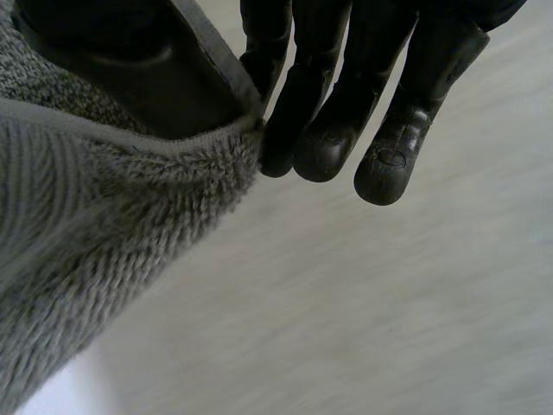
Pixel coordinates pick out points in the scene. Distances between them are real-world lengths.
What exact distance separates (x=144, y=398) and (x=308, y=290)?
12.82 inches

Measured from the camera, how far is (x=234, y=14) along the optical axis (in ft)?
2.125

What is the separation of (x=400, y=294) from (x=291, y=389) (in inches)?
9.68

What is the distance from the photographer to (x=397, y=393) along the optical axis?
22.39 inches

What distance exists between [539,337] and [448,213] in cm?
26.0

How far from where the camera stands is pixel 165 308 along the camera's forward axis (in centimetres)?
57.7

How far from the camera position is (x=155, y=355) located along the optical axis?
567 millimetres

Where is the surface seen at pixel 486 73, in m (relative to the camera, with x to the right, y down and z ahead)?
(0.406, -0.249, 0.642)

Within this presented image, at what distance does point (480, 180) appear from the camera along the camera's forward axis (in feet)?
2.028

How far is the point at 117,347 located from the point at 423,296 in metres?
0.531

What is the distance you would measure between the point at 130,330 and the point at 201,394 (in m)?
0.161

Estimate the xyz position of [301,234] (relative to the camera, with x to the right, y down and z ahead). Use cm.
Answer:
(5.0, 5.3, 59.9)

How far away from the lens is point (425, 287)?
593mm

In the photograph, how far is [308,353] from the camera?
0.575 metres

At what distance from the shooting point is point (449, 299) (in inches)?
23.23

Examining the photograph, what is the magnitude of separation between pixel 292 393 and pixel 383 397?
0.153 meters

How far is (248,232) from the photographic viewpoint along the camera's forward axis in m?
0.597

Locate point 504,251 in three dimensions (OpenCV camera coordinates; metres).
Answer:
(0.412, 0.083, 0.602)
